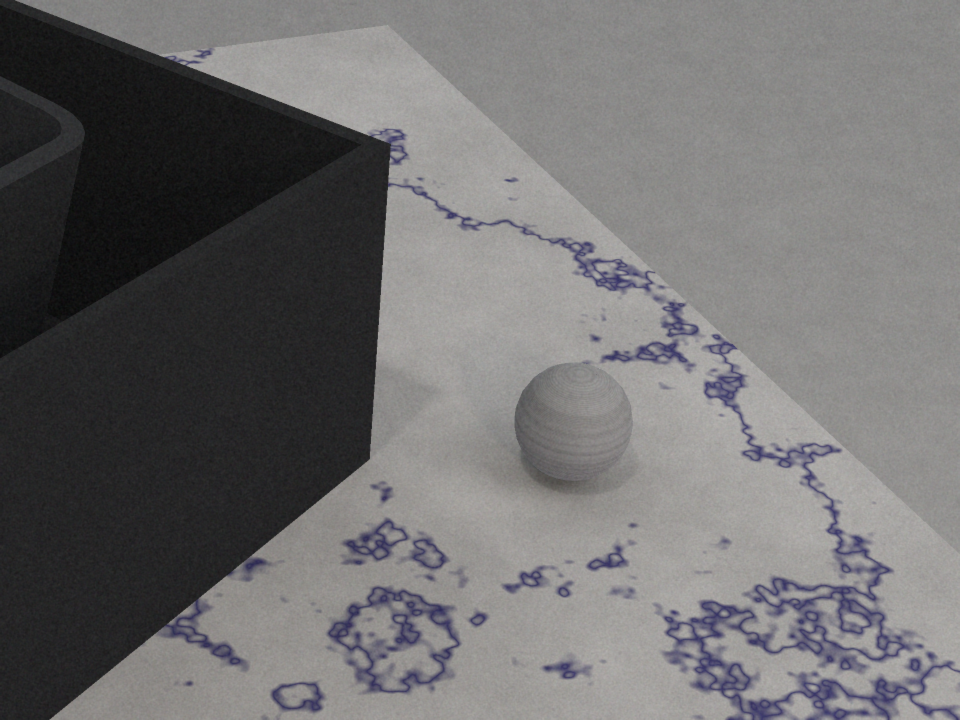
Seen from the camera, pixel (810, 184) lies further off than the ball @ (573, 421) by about 76.7 in.
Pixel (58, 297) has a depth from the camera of 25.8 in.
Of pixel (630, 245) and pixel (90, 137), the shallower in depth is pixel (90, 137).
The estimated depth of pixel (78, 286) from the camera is 25.4 in.
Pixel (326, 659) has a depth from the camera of 20.9 in.
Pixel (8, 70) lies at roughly 24.2 in from the camera.
